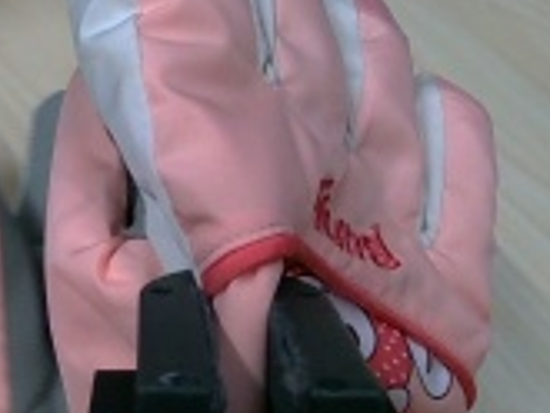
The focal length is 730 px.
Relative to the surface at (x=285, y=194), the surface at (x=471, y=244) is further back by 46 mm.
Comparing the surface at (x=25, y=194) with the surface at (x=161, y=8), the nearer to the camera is the surface at (x=161, y=8).
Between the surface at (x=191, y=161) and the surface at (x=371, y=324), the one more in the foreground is the surface at (x=191, y=161).
